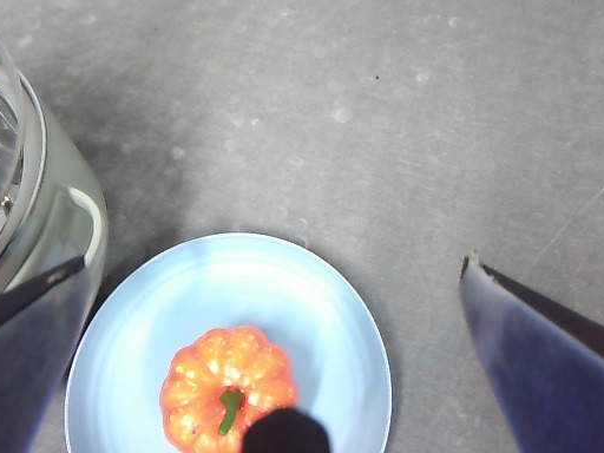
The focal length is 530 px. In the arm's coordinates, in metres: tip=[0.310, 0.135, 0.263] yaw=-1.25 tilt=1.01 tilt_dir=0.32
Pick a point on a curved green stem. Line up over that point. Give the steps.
Curved green stem: at (232, 399)
Spot straight below the gripper: (270, 444)
Offset right in the picture ≈ -0.021 m
Offset up in the picture ≈ 0.012 m
Picture right, in the arm's axes = (cos(yaw), sin(yaw)) = (cos(-1.25), sin(-1.25)) = (0.315, -0.949)
Picture up, in the arm's axes = (-sin(yaw), cos(yaw)) = (0.949, 0.315)
Move = offset right × picture right + offset up × picture up = -0.021 × (0.315, -0.949) + 0.012 × (0.949, 0.315) = (0.005, 0.024) m
New position = tip + move = (0.310, 0.135) + (0.005, 0.024) = (0.315, 0.159) m
Distance to move = √(0.005² + 0.024²) = 0.025 m
Lined up already (within 0.02 m)? 0.025 ≥ 0.02, so no
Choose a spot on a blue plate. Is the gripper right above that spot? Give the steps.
Blue plate: at (232, 278)
Spot straight below the gripper: (270, 444)
Offset right in the picture ≈ -0.029 m
Offset up in the picture ≈ 0.106 m
Picture right, in the arm's axes = (cos(yaw), sin(yaw)) = (cos(-1.25), sin(-1.25)) = (0.315, -0.949)
Picture up, in the arm's axes = (-sin(yaw), cos(yaw)) = (0.949, 0.315)
Move = offset right × picture right + offset up × picture up = -0.029 × (0.315, -0.949) + 0.106 × (0.949, 0.315) = (0.091, 0.061) m
New position = tip + move = (0.310, 0.135) + (0.091, 0.061) = (0.401, 0.196) m
Distance to move = √(0.091² + 0.061²) = 0.110 m
Lined up (within 0.02 m)? 0.110 ≥ 0.02, so no
